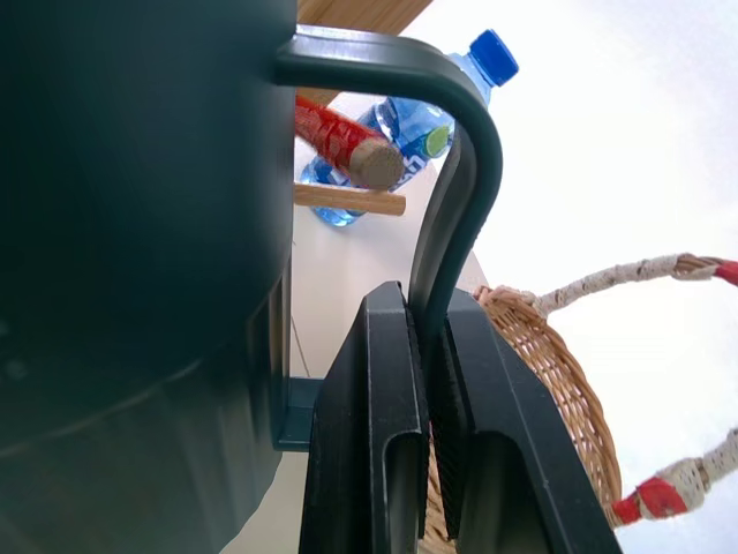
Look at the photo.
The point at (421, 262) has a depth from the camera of 0.077 metres.
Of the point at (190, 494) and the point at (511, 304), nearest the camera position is the point at (190, 494).
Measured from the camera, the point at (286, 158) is 0.072 metres away.
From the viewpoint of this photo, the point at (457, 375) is 0.066 metres away.
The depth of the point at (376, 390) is 0.061 metres.
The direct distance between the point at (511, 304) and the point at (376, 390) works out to 0.326 metres.
